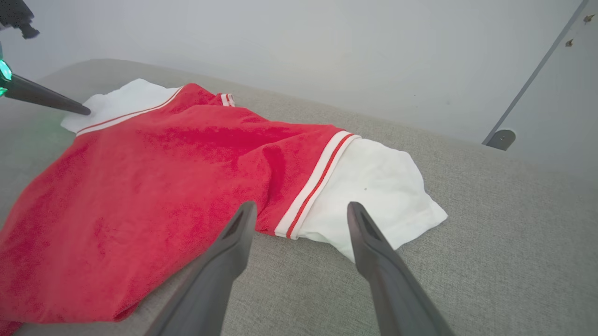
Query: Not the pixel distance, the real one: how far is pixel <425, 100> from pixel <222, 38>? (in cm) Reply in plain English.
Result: The segment joining pixel <425, 100> and pixel <222, 38> has a length of 47.2 centimeters.
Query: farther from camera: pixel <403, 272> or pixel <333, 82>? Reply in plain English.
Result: In terms of distance to the camera, between pixel <403, 272> and pixel <333, 82> the larger belongs to pixel <333, 82>.
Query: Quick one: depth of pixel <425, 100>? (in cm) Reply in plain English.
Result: Pixel <425, 100> sits 45.6 centimeters from the camera.
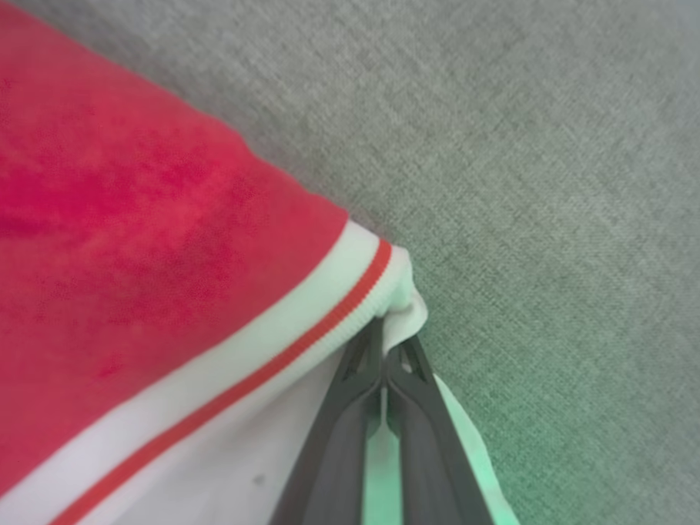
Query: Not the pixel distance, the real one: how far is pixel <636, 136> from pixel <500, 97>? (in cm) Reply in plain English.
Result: The segment joining pixel <636, 136> and pixel <500, 97> has a length of 4.6 centimeters.
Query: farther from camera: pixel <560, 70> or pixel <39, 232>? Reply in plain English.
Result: In terms of distance to the camera, between pixel <560, 70> and pixel <39, 232> the larger belongs to pixel <560, 70>.
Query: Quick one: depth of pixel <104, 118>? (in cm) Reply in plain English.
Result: Pixel <104, 118> sits 7.2 centimeters from the camera.
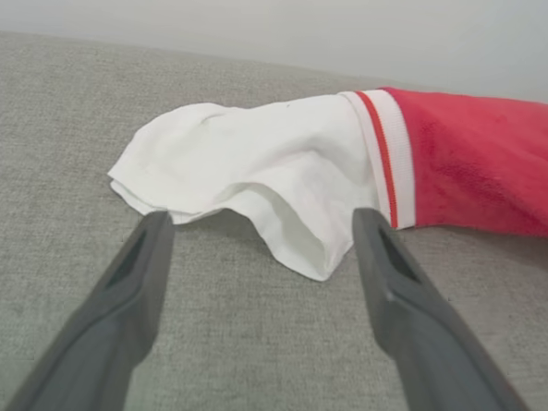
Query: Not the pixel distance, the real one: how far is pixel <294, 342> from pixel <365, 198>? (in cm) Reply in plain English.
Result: The segment joining pixel <294, 342> and pixel <365, 198> has a length of 6.9 centimeters.
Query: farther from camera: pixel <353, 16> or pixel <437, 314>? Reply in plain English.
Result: In terms of distance to the camera, between pixel <353, 16> and pixel <437, 314> the larger belongs to pixel <353, 16>.
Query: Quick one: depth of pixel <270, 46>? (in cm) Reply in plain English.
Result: Pixel <270, 46> sits 51.9 centimeters from the camera.
